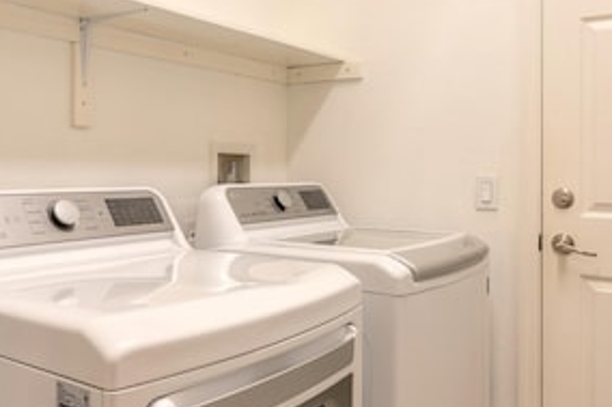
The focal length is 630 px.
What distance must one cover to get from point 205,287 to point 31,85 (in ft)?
2.81

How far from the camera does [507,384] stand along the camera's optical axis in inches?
85.4

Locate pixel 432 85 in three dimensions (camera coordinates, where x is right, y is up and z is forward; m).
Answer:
(0.44, 0.43, 2.27)

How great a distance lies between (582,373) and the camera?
2.07m

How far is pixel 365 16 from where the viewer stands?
7.87 feet

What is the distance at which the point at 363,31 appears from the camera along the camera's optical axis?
94.7 inches

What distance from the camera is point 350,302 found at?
125 cm

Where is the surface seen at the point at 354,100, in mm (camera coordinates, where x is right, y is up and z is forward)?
(176, 404, 2425)

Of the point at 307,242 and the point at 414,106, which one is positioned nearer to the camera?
the point at 307,242

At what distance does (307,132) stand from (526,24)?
90cm

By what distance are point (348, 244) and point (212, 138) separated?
2.29 ft

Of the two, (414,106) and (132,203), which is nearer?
(132,203)

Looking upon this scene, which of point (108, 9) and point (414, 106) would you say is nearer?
point (108, 9)

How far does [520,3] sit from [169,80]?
1.18 meters

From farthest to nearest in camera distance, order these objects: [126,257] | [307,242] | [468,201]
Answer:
1. [468,201]
2. [307,242]
3. [126,257]

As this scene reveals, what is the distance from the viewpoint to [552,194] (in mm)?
2091

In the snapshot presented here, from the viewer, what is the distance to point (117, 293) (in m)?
1.03

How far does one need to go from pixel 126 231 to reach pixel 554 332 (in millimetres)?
1412

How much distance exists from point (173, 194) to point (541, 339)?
128 cm

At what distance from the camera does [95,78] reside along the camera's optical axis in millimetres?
1744

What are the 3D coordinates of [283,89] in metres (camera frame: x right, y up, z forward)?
(-0.10, 0.48, 2.57)

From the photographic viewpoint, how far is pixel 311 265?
136 centimetres

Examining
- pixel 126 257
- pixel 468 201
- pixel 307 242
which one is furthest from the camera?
pixel 468 201
